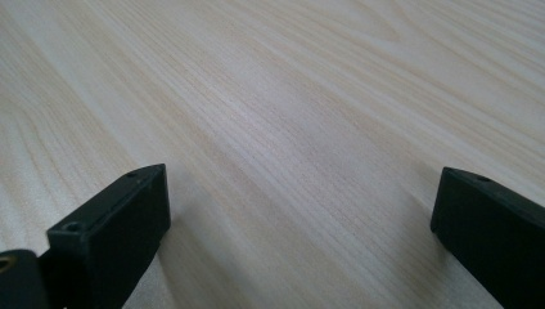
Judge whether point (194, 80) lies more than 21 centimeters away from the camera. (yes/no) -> no
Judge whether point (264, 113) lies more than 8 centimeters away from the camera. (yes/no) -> yes
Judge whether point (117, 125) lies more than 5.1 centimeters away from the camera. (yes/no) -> yes
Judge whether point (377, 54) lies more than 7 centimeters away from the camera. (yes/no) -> yes
